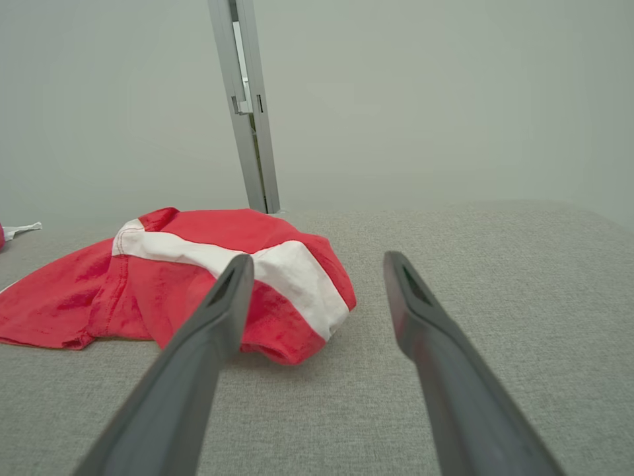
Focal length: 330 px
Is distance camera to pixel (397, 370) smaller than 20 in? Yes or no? yes
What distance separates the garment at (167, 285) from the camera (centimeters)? 26.1 cm
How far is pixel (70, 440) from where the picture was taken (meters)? 0.196 m
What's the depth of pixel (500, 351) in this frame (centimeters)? 23.7 cm
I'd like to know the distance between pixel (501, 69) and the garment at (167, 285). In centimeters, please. 70.0 cm
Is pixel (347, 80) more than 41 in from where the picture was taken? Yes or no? no
